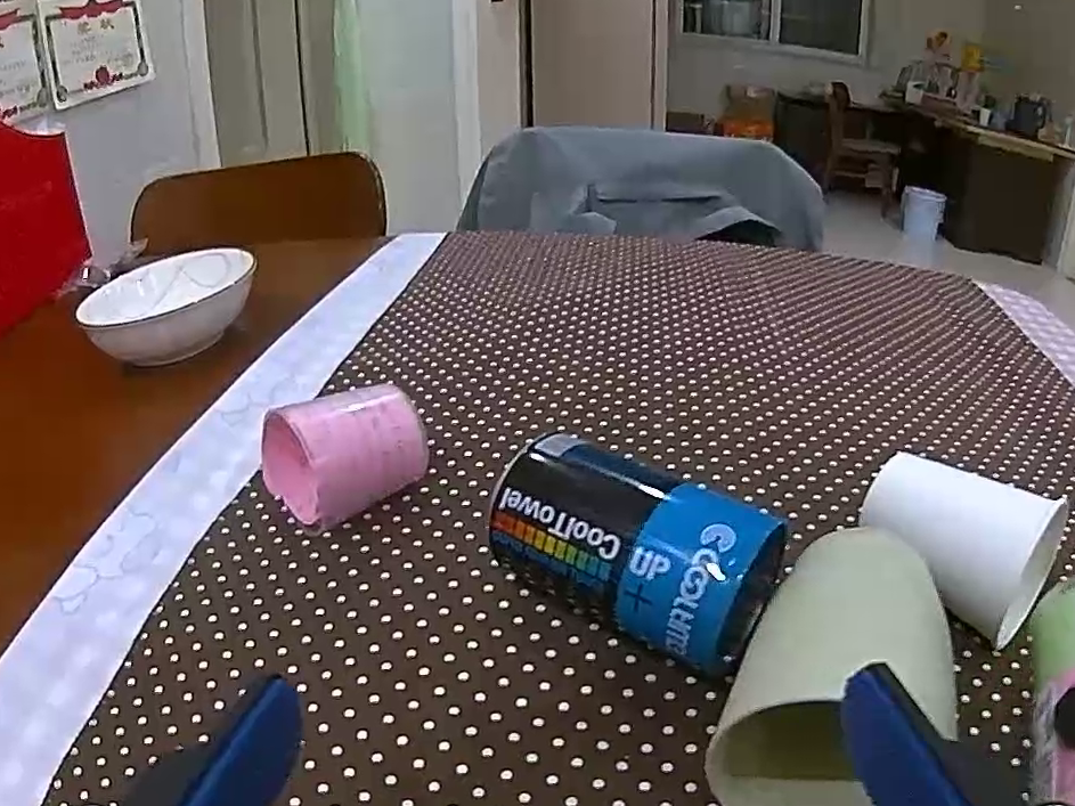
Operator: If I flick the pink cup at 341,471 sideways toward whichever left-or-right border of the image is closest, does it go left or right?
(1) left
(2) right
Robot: (1) left
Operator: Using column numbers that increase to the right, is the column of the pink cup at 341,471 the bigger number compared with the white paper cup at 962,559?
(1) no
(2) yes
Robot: (1) no
